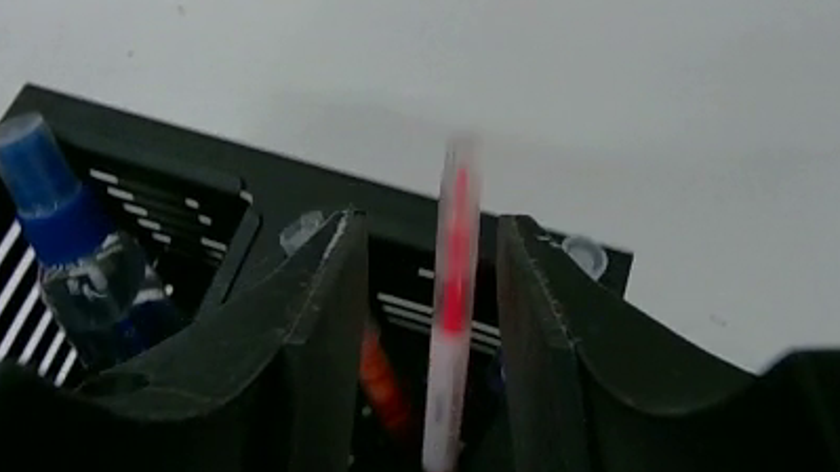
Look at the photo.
(1) How far across, left or right, is the black organizer located at <163, 144> from the jaws? Tell me briefly.
Solution: Approximately 7.6 cm left.
(2) What lateral offset do the fingertips have to make up to be aligned with the blue-capped bottle located at <74, 237>? Tell me briefly.
Solution: Should be 10.2 cm left.
(3) Please report the distance between the lens and the black organizer located at <163, 144>. Tell me briefly.
Solution: About 23.6 cm from the camera.
(4) Guess how far the blue-capped bottle located at <74, 237> is from the lens. Tell me briefly.
Solution: Roughly 23.6 cm.
